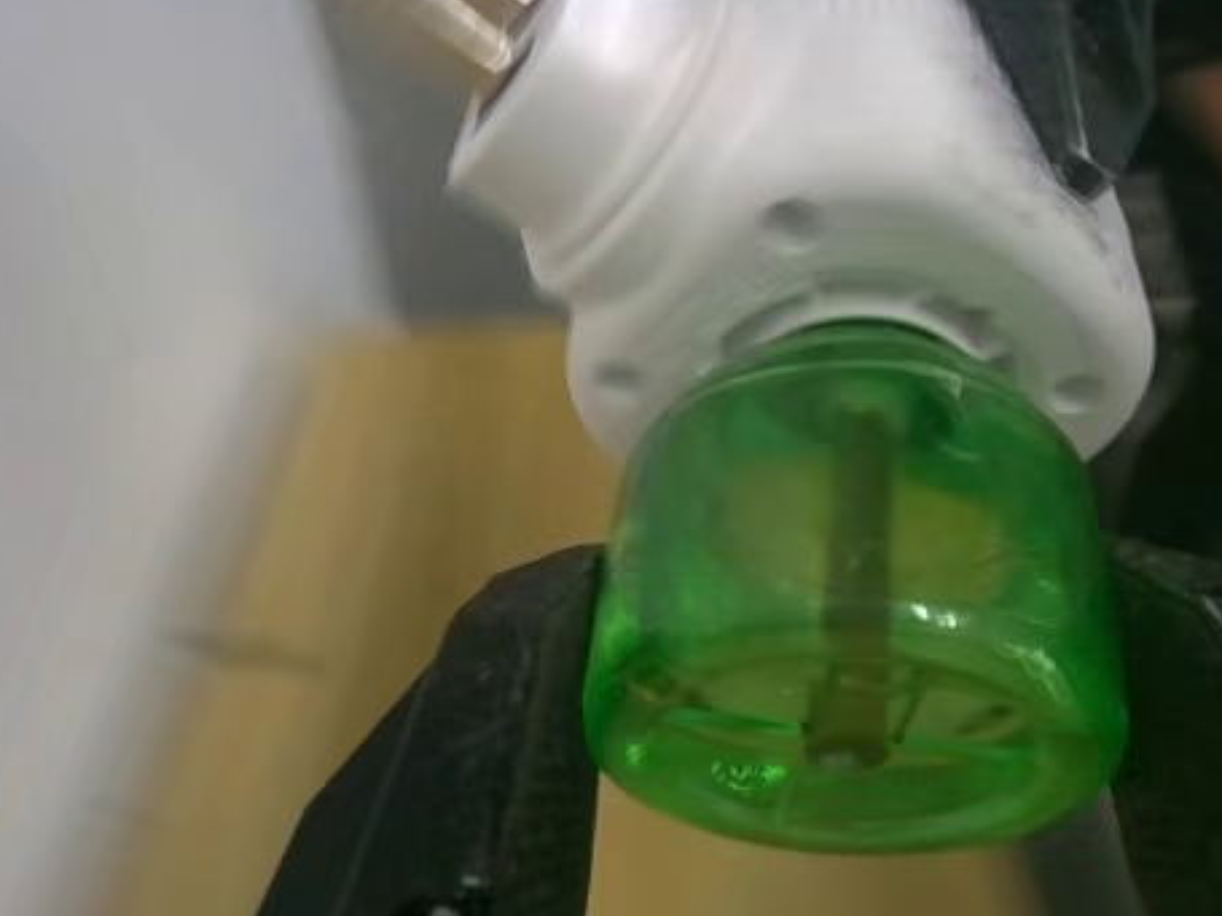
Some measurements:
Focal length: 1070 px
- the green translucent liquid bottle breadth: 3.9 cm.
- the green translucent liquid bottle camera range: 7.5 cm.
